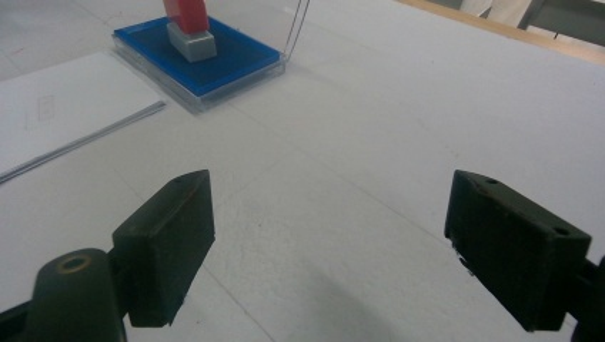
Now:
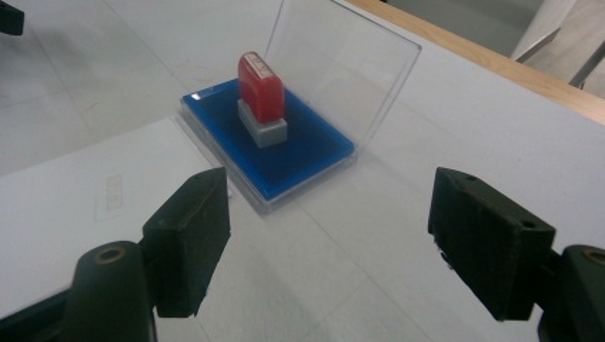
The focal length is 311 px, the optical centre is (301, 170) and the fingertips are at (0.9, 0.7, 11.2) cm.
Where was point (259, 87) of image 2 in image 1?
[182, 2]
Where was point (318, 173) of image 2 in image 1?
[246, 74]
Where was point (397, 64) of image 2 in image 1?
out of view
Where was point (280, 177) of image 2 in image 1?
[210, 79]
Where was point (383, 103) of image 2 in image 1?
[293, 22]
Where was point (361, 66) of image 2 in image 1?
out of view
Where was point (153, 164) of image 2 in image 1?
[86, 86]
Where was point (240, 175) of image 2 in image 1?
[172, 84]
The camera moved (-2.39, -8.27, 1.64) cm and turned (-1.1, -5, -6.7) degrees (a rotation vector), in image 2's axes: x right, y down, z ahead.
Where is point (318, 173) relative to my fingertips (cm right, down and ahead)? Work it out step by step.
In image 1: (246, 74)
Lens distortion: small
Without the rotation = (246, 74) rotated by (1.1, 5, 6.7) degrees = (285, 64)
Parallax in y = 64 − 173 = -109 px
Pixels from centre = 64 − 170 = -106 px
Depth = (focal length × move down − pixels from centre × move ahead) / parallax = (311 × (-8.27) − (-106) × 1.64) / (-109) = (-2571.97 − (-173.84)) / (-109) = -2398.13 / (-109) = 22.0 cm
Right of the camera = (x − centre x) × depth / focal length = (318 − 301) × 22.0 / 311 = 1.2 cm
Down from the camera = (y − centre y) × depth / focal length = (173 − 170) × 22.0 / 311 = 0.2 cm
From the fingertips = (right, down, depth) − fingertips = (1.2, 0.2, 22.0) − (0.9, 0.7, 11.2) = (0.3, -0.5, 10.8) cm
Would the fingertips close on that exact spot? no
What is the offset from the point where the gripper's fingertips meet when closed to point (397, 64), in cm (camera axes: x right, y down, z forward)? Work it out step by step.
In image 1: out of view, so can't triangulate
Depth by eye ≈ 21.6 cm
Right of the camera = (x − centre x) × depth / focal length = (397 − 301) × 21.6 / 311 = 6.7 cm
Down from the camera = (y − centre y) × depth / focal length = (64 − 170) × 21.6 / 311 = -7.4 cm
From the fingertips = (right, down, depth) − fingertips = (6.7, -7.4, 21.6) − (0.9, 0.7, 11.2) = (5.8, -8.1, 10.4) cm
Would the fingertips close on that exact spot? no
